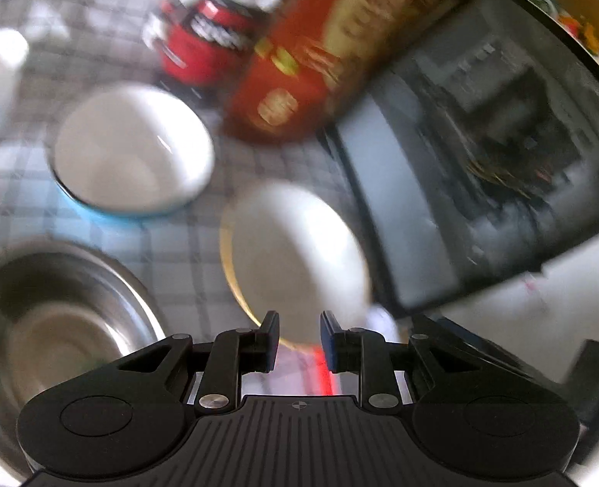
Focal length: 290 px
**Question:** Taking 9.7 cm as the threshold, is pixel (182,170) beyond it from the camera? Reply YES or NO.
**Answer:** YES.

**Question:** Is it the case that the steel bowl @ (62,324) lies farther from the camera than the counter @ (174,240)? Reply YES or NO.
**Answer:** NO.

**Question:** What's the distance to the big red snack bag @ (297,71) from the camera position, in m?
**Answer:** 0.264 m.

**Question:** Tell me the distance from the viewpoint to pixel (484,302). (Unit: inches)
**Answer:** 16.9 in.

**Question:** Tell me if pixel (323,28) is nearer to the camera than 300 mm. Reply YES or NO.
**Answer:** YES.

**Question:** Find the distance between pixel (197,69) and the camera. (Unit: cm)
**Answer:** 25.9 cm.

